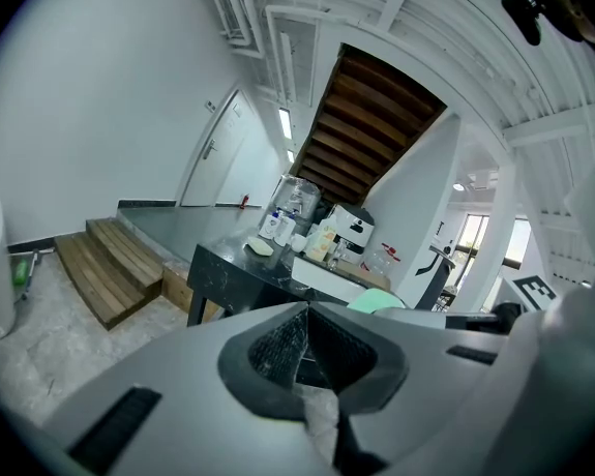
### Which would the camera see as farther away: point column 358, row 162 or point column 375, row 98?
point column 358, row 162

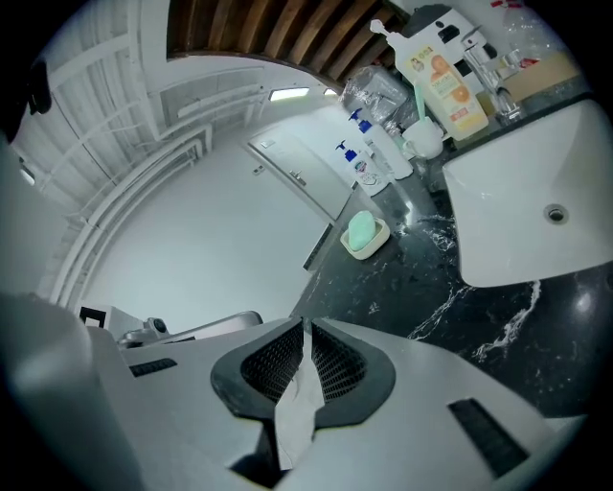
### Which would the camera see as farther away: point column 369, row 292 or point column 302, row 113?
point column 302, row 113

